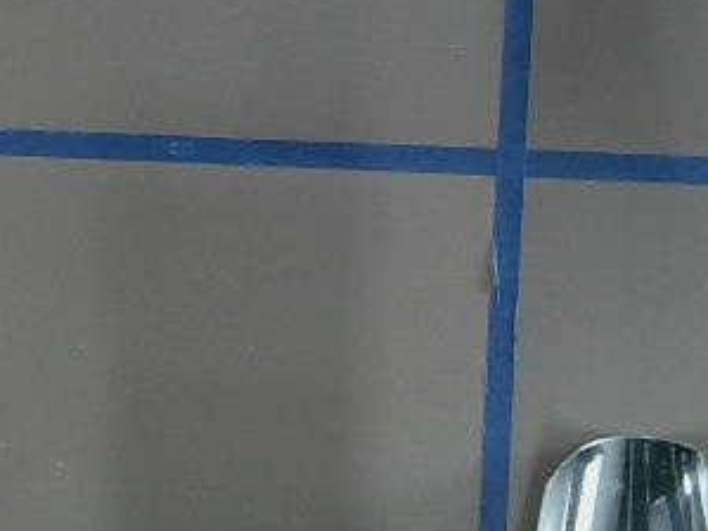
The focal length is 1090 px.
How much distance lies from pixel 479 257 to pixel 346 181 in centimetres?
5.5

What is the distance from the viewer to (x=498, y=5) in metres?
0.390

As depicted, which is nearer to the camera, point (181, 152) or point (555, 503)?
point (555, 503)

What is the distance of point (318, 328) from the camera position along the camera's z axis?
0.395m

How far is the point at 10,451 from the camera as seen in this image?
405mm

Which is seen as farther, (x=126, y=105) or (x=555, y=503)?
(x=126, y=105)

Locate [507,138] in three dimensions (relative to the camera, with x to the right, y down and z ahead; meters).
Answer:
(0.055, -0.045, 0.389)

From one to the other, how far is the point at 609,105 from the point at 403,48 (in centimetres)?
7.6

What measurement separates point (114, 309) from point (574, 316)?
16.6 centimetres

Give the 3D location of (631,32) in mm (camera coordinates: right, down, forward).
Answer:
(98, -83, 386)

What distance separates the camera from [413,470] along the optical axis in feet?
1.282

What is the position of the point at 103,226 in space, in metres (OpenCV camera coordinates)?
(-0.092, -0.014, 0.403)

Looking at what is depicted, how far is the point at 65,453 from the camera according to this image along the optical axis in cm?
40.3

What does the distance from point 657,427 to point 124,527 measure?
19.3cm

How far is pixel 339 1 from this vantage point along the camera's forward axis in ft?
1.298

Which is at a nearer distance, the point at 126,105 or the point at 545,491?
the point at 545,491

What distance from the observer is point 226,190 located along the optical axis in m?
0.399

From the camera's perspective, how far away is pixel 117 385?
1.317ft

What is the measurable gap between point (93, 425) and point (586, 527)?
0.178 metres

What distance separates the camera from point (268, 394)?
396mm

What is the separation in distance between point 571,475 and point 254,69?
182mm
